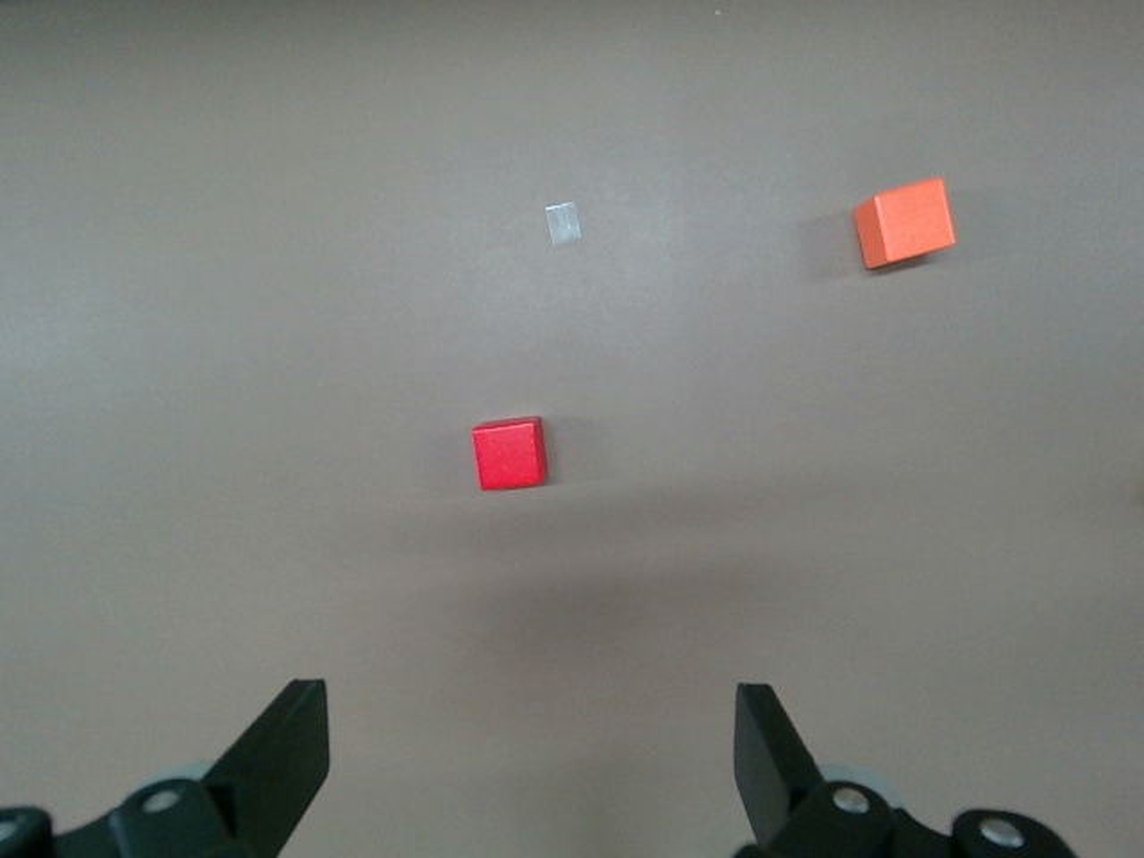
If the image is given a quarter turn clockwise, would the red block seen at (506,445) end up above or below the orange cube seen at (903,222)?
above
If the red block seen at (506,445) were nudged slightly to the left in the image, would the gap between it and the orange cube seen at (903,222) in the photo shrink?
no
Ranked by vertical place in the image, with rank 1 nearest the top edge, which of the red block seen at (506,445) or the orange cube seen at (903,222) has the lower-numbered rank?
the orange cube
